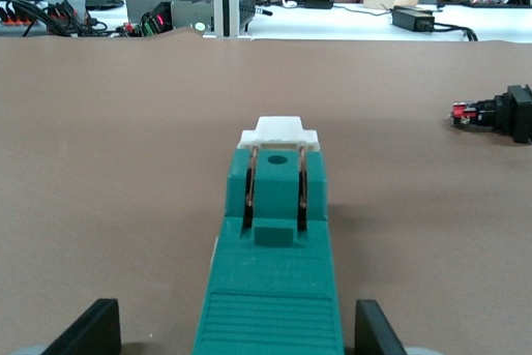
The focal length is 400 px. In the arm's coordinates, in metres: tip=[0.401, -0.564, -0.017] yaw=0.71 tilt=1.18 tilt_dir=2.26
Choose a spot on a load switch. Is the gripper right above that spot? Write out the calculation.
Load switch: pixel (275, 269)
Going straight down, the gripper lands at: (237, 321)
Offset right in the picture ≈ 0.014 m
Offset up in the picture ≈ -0.008 m, after correcting for the viewing angle (in raw pixels, the point is above the landing spot)
Picture right, in the arm's axes = (cos(yaw), sin(yaw)) = (cos(0.71), sin(0.71)) = (0.758, 0.652)
Picture up, in the arm's axes = (-sin(yaw), cos(yaw)) = (-0.652, 0.758)
Move = offset right × picture right + offset up × picture up = 0.014 × (0.758, 0.652) + (-0.008) × (-0.652, 0.758) = (0.016, 0.003) m
New position = tip + move = (0.401, -0.564) + (0.016, 0.003) = (0.417, -0.561) m
Length of the move = √(0.016² + 0.003²) = 0.016 m
Lined up (within 0.02 m)? 0.016 < 0.02, so yes
